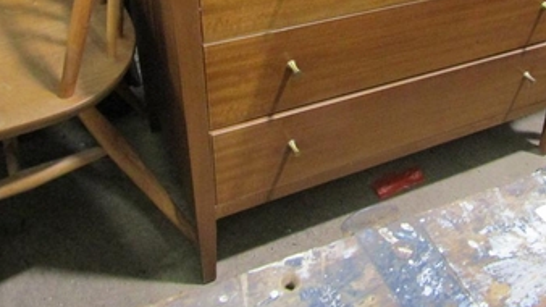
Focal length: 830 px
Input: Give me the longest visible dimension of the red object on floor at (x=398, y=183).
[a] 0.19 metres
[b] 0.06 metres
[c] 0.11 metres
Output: c
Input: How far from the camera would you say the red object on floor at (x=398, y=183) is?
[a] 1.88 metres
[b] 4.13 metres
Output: a
